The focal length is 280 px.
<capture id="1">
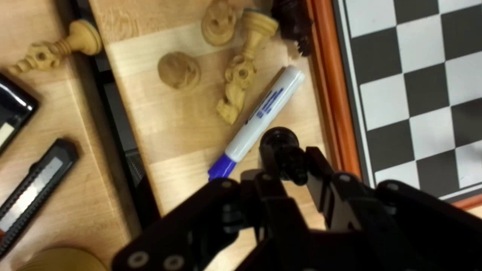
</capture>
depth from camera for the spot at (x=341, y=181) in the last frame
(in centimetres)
12 centimeters
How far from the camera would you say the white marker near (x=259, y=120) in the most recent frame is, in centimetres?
23 centimeters
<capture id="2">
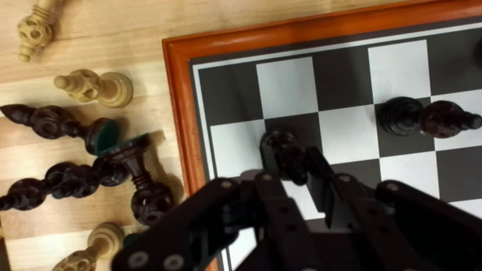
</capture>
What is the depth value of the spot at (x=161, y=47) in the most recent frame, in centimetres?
22 centimeters
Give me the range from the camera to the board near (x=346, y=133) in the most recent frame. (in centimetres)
20 centimeters
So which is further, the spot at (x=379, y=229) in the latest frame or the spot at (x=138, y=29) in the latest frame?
the spot at (x=138, y=29) in the latest frame
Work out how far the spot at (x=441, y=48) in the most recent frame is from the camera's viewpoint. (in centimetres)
19 centimeters
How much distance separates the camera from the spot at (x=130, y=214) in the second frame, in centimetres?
23 centimeters
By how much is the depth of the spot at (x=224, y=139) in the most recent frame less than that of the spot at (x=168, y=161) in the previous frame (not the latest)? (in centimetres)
5 centimeters
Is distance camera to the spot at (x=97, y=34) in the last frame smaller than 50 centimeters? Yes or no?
yes
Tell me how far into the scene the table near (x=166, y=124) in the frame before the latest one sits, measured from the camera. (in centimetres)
24 centimeters
